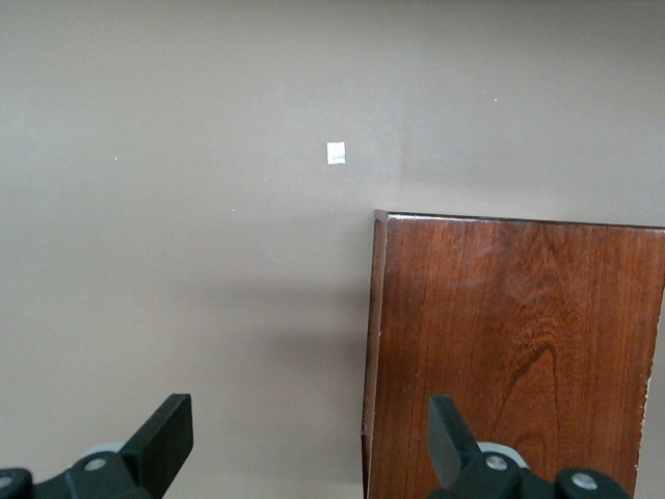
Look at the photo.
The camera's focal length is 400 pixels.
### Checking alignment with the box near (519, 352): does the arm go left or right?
right

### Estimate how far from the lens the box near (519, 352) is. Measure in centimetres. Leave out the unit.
37.3

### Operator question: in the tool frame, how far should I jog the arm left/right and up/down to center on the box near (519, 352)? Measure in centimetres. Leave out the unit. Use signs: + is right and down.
[18.1, 4.8]

